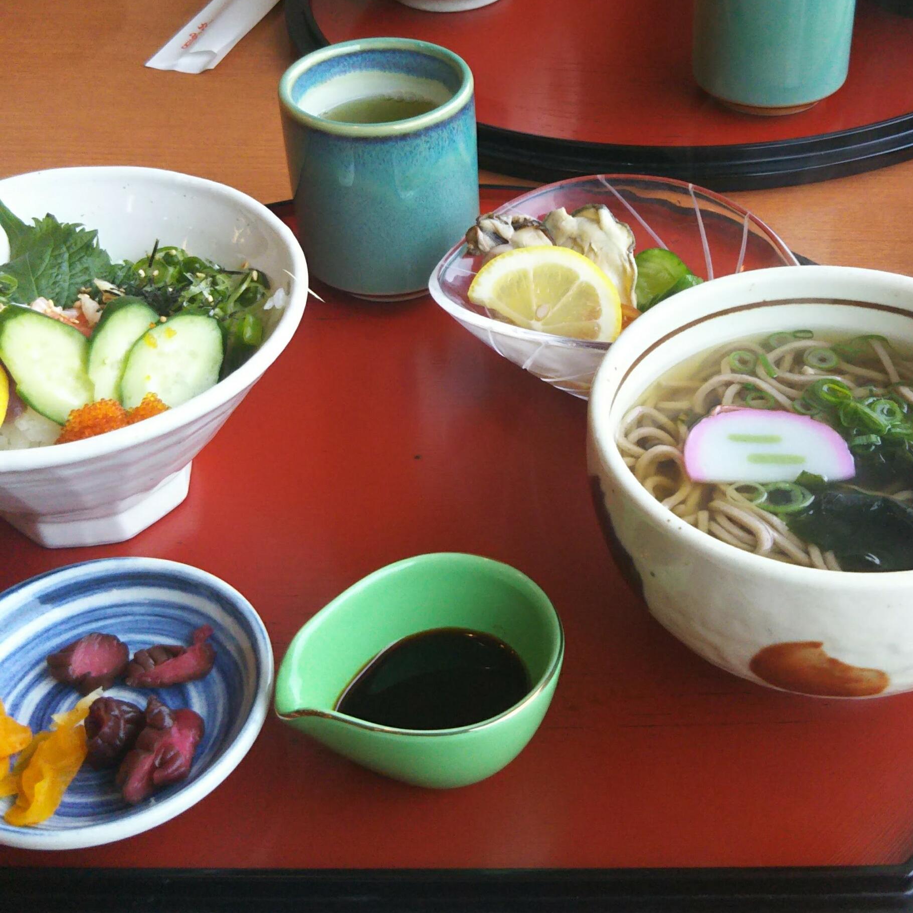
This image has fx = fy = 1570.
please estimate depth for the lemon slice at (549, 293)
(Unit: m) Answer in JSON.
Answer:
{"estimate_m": 0.539}
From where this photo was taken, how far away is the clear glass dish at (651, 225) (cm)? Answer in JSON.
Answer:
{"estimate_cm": 59.6}
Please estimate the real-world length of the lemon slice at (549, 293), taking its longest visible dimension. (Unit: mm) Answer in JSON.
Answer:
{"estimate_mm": 51}
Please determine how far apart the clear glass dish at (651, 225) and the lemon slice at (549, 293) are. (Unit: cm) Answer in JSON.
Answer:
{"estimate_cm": 7.4}
